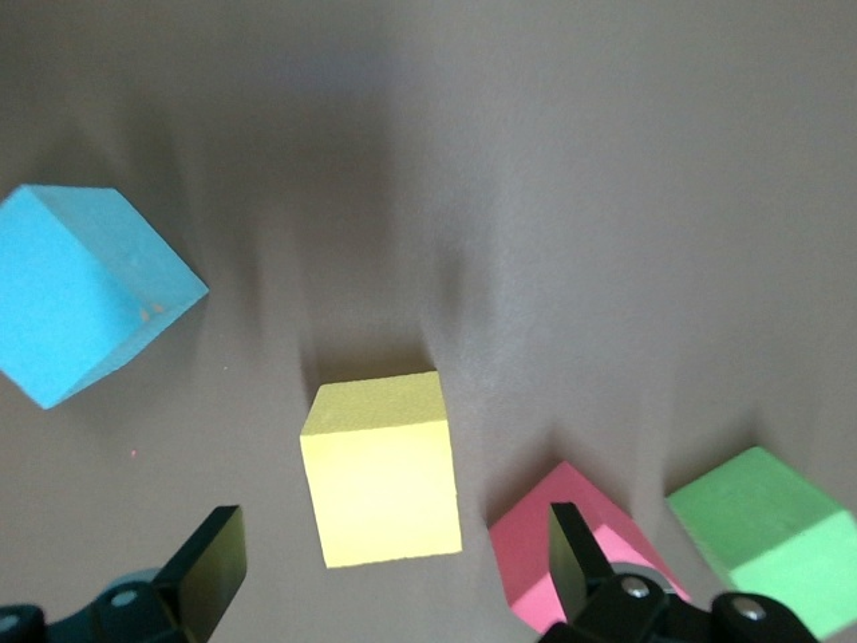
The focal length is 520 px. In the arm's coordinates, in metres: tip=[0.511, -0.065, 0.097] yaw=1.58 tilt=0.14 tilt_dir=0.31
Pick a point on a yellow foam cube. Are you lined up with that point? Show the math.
Yellow foam cube: at (376, 448)
Going straight down, the gripper lands at: (398, 446)
Error right in the image ≈ -0.009 m
Error up in the image ≈ 0.000 m
Image right, in the arm's axes = (cos(yaw), sin(yaw)) = (cos(1.58), sin(1.58)) = (-0.009, 1.000)
Image up, in the arm's axes = (-sin(yaw), cos(yaw)) = (-1.000, -0.009)
Move = error right × image right + error up × image up = -0.009 × (-0.009, 1.000) + 0.000 × (-1.000, -0.009) = (0.000, -0.009) m
New position = tip + move = (0.511, -0.065) + (0.000, -0.009) = (0.511, -0.074) m
Length of the move = √(0.000² + (-0.009)²) = 0.009 m
Lined up (within 0.02 m)? 0.009 < 0.02, so yes
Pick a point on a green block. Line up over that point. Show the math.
Green block: at (771, 535)
Going straight down, the gripper lands at: (398, 446)
Error right in the image ≈ 0.170 m
Error up in the image ≈ -0.058 m
Image right, in the arm's axes = (cos(yaw), sin(yaw)) = (cos(1.58), sin(1.58)) = (-0.009, 1.000)
Image up, in the arm's axes = (-sin(yaw), cos(yaw)) = (-1.000, -0.009)
Move = error right × image right + error up × image up = 0.170 × (-0.009, 1.000) + (-0.058) × (-1.000, -0.009) = (0.056, 0.171) m
New position = tip + move = (0.511, -0.065) + (0.056, 0.171) = (0.567, 0.106) m
Length of the move = √(0.056² + 0.171²) = 0.180 m
Already lined up (within 0.02 m)? 0.180 ≥ 0.02, so no
